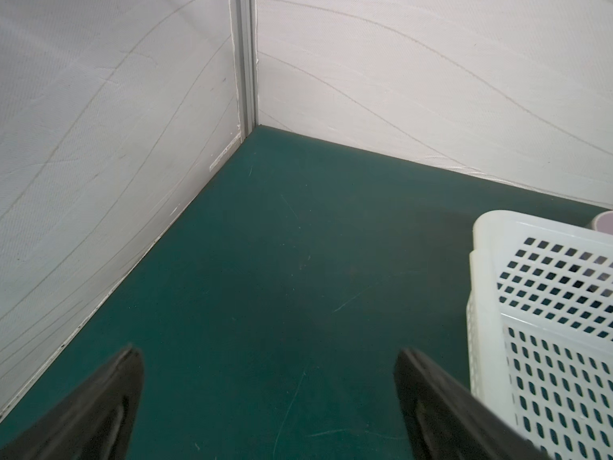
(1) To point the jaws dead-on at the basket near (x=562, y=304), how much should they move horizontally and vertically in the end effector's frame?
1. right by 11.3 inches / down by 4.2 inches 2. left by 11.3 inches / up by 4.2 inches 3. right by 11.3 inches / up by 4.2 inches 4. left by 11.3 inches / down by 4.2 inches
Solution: 1
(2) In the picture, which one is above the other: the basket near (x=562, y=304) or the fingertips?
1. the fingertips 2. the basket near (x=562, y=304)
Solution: 2
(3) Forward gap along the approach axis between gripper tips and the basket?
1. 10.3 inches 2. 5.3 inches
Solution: 2
